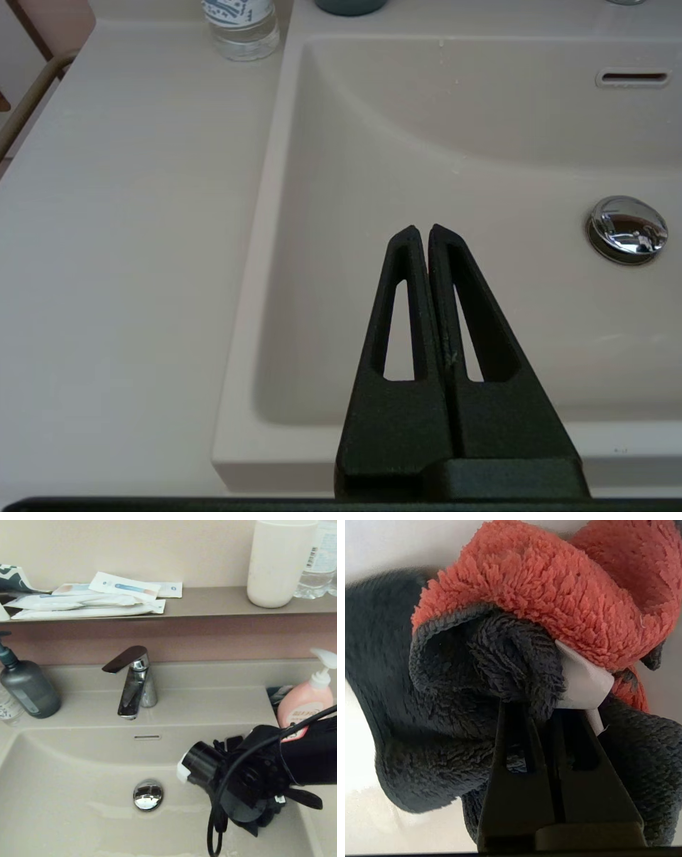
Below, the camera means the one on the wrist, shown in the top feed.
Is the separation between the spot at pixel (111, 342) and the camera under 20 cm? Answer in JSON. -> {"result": false}
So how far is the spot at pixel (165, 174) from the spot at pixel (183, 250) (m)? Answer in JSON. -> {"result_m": 0.08}
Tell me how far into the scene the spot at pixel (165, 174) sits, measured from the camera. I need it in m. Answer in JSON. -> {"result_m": 0.42}
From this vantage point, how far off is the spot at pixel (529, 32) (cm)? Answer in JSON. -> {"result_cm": 39}
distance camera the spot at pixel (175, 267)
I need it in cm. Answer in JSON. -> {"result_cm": 37}
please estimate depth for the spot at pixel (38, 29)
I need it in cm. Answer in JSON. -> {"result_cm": 57}
